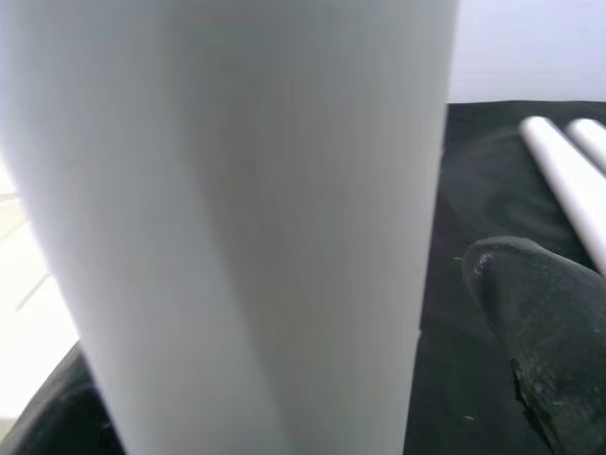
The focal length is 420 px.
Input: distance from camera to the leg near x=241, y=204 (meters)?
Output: 0.043 meters
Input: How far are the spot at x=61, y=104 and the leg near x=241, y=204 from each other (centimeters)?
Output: 4.9 centimeters
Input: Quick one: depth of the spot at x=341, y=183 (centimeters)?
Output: 5.2 centimeters
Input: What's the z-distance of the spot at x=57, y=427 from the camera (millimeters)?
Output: 45 millimeters
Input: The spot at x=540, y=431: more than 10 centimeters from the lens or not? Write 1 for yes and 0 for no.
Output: 0
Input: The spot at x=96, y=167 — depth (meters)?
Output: 0.055 meters
